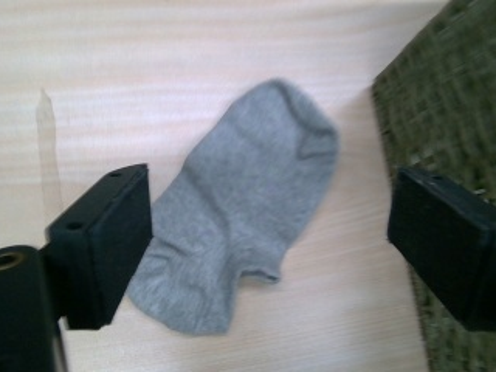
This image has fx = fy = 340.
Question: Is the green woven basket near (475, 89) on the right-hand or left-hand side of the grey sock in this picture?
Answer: right

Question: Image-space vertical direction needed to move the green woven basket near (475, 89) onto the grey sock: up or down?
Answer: down

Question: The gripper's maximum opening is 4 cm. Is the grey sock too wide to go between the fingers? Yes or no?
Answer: Yes.

